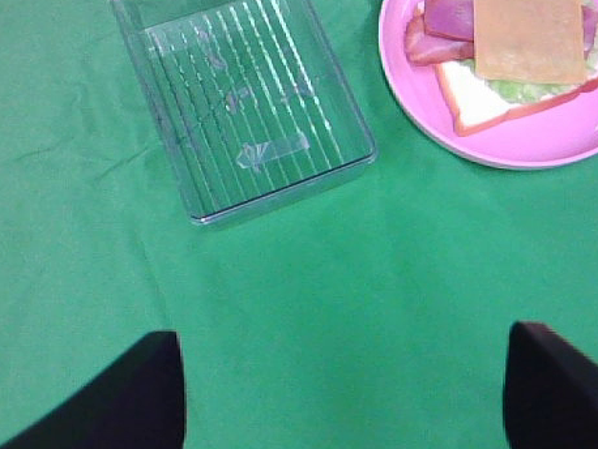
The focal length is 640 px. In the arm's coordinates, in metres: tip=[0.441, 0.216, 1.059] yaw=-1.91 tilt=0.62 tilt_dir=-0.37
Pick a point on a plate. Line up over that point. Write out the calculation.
Plate: at (576, 129)
Where the gripper would land: (315, 372)
Offset right in the image ≈ 0.193 m
Offset up in the image ≈ 0.180 m
Image right, in the arm's axes = (cos(yaw), sin(yaw)) = (cos(-1.91), sin(-1.91)) = (-0.333, -0.943)
Image up, in the arm's axes = (-sin(yaw), cos(yaw)) = (0.943, -0.333)
Move = offset right × image right + offset up × image up = 0.193 × (-0.333, -0.943) + 0.180 × (0.943, -0.333) = (0.105, -0.242) m
Goal = tip + move = (0.441, 0.216) + (0.105, -0.242) = (0.546, -0.026) m
Length of the move = √(0.105² + (-0.242)²) = 0.264 m
Already lined up (within 0.02 m)? 0.264 ≥ 0.02, so no
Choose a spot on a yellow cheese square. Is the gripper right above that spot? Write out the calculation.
Yellow cheese square: at (528, 15)
Where the gripper would land: (315, 372)
Offset right in the image ≈ 0.152 m
Offset up in the image ≈ 0.260 m
Image right, in the arm's axes = (cos(yaw), sin(yaw)) = (cos(-1.91), sin(-1.91)) = (-0.333, -0.943)
Image up, in the arm's axes = (-sin(yaw), cos(yaw)) = (0.943, -0.333)
Move = offset right × image right + offset up × image up = 0.152 × (-0.333, -0.943) + 0.260 × (0.943, -0.333) = (0.195, -0.230) m
Goal = tip + move = (0.441, 0.216) + (0.195, -0.230) = (0.636, -0.014) m
Length of the move = √(0.195² + (-0.230)²) = 0.302 m
Lined up (within 0.02 m)? 0.302 ≥ 0.02, so no
